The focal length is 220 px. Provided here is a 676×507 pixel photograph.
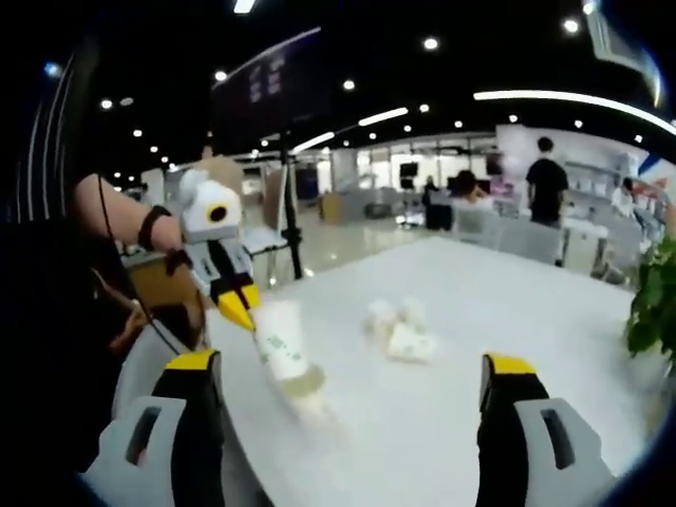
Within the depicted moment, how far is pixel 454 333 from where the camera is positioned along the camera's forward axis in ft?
1.47

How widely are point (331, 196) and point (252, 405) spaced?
5.44m

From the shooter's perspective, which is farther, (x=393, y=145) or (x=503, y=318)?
(x=393, y=145)

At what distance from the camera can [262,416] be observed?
0.886 feet

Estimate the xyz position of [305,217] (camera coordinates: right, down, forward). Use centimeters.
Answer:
(-119.4, -108.3, 591.4)

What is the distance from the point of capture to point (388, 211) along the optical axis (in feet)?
18.47

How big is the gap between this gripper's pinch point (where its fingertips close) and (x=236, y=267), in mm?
201

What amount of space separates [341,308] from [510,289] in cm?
54.9

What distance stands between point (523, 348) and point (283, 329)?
0.48m

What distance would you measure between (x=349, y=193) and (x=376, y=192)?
2.310 feet

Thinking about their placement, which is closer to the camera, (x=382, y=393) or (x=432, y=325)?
(x=382, y=393)

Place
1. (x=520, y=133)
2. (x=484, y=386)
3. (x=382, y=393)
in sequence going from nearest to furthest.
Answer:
(x=484, y=386)
(x=382, y=393)
(x=520, y=133)

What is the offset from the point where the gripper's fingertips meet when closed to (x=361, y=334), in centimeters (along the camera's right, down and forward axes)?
(1.5, 11.8, 35.4)

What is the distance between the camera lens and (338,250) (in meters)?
3.89

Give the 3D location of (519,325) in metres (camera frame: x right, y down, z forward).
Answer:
(0.420, 0.171, 0.421)

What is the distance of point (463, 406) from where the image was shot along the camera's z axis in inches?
10.46

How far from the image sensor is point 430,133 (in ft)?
15.64

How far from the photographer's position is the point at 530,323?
0.42 metres

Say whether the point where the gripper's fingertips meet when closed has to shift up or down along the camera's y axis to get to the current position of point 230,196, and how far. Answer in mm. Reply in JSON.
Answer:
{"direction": "up", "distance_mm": 126}

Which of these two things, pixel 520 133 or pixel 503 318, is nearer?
pixel 503 318

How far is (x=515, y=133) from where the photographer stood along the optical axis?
327.3cm

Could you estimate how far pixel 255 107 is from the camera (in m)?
0.59

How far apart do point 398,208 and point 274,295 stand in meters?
5.24

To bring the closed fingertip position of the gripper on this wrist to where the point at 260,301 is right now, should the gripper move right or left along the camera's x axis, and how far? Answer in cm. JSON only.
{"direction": "left", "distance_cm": 11.3}

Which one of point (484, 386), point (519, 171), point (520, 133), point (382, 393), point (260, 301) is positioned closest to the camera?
point (484, 386)

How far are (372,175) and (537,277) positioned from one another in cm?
529.9

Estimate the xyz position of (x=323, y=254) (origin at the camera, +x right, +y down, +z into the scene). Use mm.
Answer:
(-446, -53, 3800)
